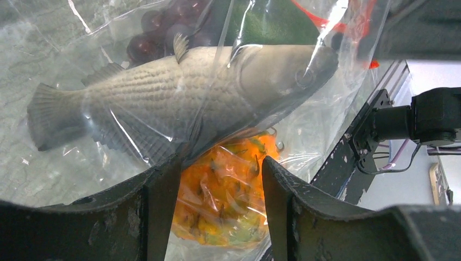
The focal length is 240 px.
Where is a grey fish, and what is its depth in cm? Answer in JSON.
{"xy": [197, 99], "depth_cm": 13.4}
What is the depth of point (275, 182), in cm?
10.2
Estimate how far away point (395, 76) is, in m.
0.573
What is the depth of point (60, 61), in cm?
18.1
